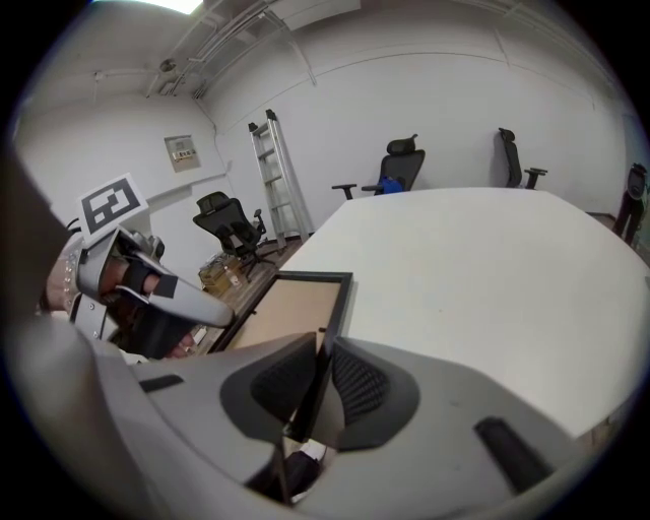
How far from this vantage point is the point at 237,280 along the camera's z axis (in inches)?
71.77

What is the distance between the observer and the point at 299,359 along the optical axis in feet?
0.271

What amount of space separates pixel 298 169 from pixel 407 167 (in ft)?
4.608

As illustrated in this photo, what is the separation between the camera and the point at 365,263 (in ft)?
0.678

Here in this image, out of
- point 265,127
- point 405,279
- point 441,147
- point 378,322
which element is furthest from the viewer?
point 265,127

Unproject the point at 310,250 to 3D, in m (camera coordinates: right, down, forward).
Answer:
(-0.024, -0.015, 0.290)

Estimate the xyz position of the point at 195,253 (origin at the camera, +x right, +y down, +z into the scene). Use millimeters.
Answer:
(-1801, -67, 1802)

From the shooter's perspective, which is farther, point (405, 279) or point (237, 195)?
point (237, 195)

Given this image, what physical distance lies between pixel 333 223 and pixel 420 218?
0.201 metres

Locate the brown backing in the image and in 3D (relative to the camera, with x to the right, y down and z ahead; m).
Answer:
(283, 314), at (-0.042, 0.060, 0.156)

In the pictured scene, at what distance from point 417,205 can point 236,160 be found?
2678mm

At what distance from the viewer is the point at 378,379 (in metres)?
0.067

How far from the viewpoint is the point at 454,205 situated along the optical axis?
280 millimetres

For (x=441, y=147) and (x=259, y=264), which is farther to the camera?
(x=259, y=264)

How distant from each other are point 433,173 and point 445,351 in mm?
2107

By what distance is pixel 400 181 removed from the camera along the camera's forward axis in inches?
44.09

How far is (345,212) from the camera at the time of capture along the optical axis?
0.430m

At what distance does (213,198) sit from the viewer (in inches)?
46.54
